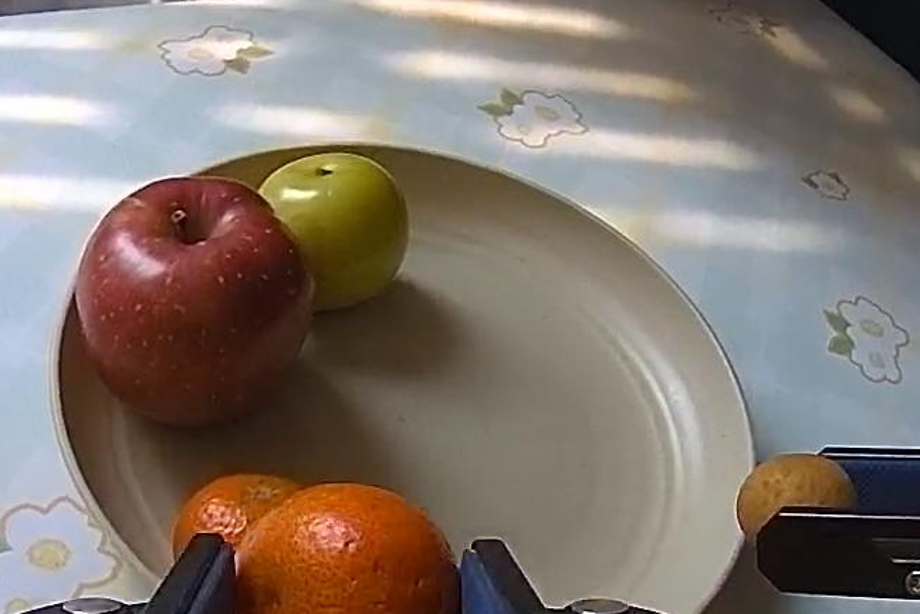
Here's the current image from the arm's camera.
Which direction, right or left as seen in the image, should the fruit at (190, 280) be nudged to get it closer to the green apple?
right
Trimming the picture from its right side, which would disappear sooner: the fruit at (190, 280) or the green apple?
the green apple
